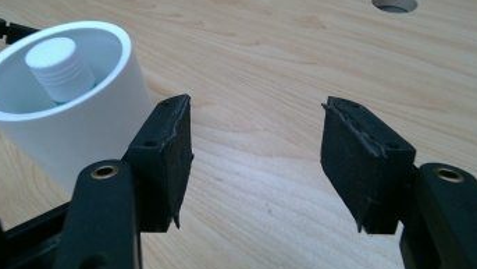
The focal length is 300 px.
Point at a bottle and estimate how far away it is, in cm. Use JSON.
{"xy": [57, 70], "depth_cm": 15.0}
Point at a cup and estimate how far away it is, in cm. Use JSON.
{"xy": [71, 110], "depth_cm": 14.1}
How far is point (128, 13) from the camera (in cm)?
39.5
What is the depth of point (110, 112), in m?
0.156
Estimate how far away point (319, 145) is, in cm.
22.5
